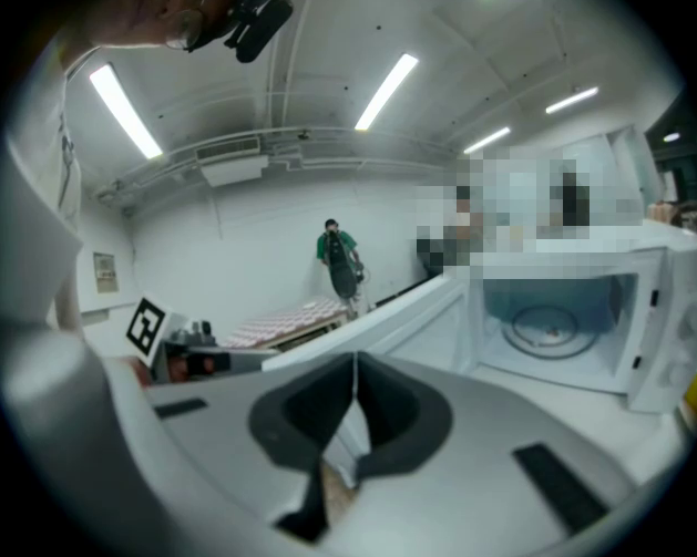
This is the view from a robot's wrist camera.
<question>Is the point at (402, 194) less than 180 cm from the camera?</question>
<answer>no</answer>
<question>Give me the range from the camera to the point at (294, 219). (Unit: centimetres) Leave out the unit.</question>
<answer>279</answer>
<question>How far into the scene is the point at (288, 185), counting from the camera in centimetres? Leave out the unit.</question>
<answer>274</answer>
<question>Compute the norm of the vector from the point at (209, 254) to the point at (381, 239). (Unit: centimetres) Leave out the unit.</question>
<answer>321</answer>
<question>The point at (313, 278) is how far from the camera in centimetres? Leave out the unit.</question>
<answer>290</answer>
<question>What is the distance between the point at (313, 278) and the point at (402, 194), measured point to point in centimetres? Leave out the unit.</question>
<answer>294</answer>
